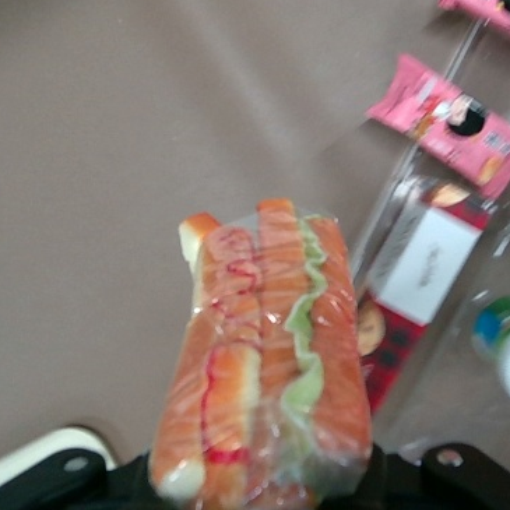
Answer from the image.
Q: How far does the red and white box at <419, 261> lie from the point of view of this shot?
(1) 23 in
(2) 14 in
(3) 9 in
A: (2)
